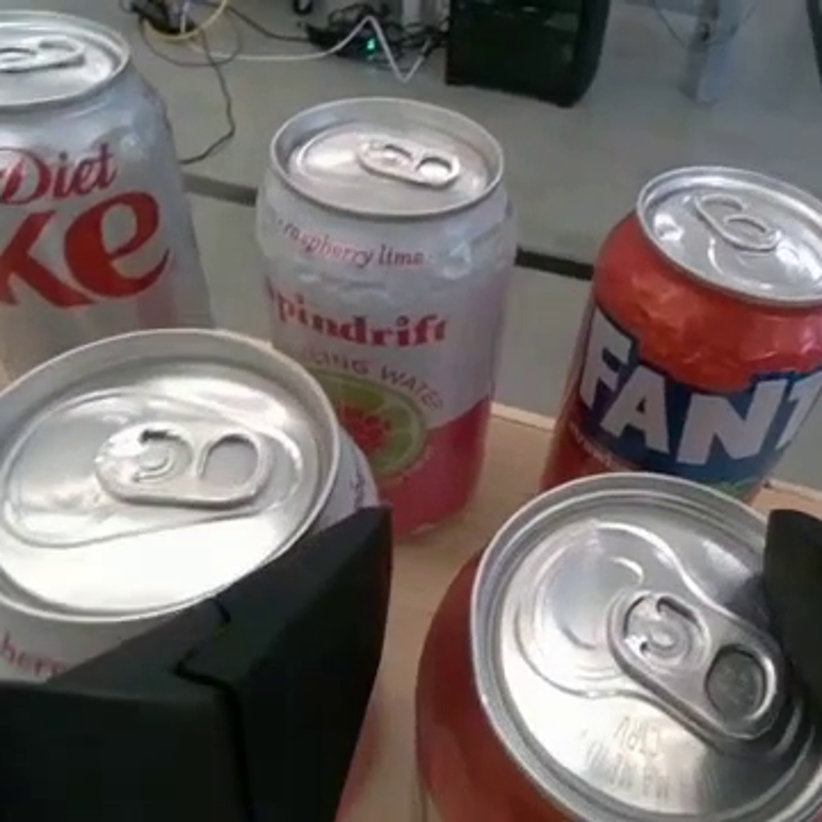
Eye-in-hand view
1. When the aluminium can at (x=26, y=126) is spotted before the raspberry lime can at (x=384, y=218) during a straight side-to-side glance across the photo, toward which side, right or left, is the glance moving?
right
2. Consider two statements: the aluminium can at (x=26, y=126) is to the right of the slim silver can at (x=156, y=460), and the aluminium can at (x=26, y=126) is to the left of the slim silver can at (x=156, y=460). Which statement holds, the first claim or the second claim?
the second claim
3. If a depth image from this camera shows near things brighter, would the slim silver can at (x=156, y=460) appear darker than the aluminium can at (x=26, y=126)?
no
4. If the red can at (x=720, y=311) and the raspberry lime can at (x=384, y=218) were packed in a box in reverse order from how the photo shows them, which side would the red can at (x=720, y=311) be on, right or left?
left
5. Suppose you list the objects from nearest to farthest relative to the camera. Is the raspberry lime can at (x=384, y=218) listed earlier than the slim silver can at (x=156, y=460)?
no
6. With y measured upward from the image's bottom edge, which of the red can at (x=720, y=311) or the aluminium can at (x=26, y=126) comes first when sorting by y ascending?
the red can
